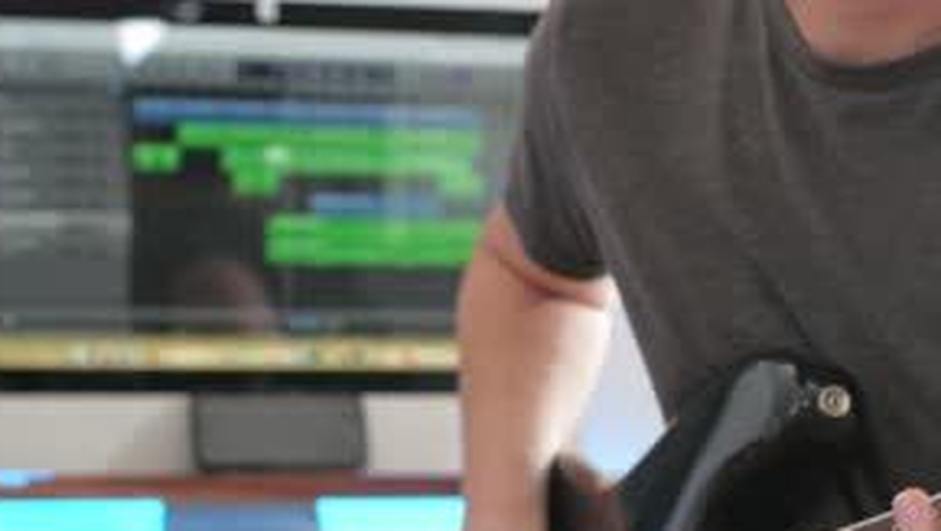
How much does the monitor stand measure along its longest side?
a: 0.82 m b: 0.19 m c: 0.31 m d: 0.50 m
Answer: b
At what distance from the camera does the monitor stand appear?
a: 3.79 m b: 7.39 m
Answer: a
